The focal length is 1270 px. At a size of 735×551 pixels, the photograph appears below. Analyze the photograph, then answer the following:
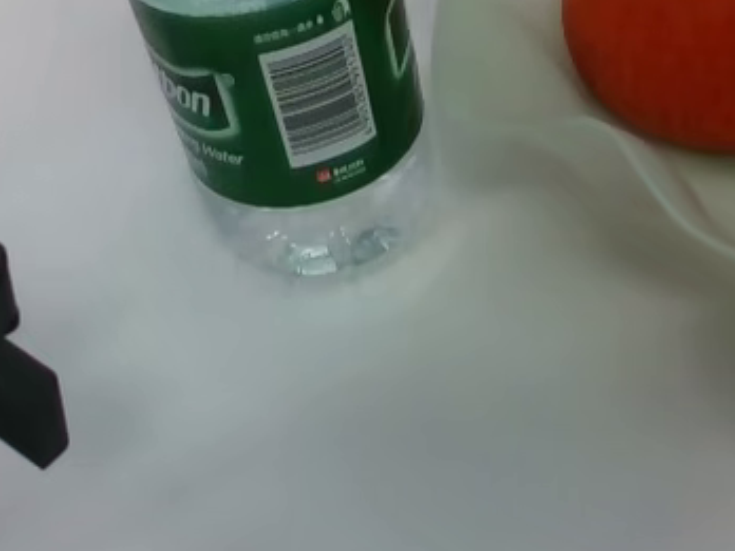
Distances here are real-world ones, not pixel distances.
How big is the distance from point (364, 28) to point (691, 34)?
0.077 metres

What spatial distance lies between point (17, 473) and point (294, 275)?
0.083m

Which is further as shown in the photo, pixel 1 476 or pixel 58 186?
pixel 58 186

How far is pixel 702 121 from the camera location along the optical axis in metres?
0.306

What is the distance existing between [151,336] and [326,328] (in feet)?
0.147

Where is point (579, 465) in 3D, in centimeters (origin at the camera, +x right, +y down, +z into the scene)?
(4.5, 4.0, 27.0)

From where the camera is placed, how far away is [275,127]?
280 millimetres

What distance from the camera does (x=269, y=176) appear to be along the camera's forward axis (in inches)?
11.41

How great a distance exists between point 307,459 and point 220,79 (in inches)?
3.34

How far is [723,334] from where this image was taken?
11.29 inches

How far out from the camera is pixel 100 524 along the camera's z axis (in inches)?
11.03

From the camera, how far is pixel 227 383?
302 millimetres

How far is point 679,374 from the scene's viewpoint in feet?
0.923

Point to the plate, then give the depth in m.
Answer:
(721, 205), 0.311 m

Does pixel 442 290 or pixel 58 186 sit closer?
pixel 442 290

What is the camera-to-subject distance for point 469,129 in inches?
13.78

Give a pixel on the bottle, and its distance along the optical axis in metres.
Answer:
(279, 60), 0.268 metres

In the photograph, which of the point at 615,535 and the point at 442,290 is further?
the point at 442,290

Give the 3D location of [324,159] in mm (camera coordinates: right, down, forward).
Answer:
(-10, -26, 288)
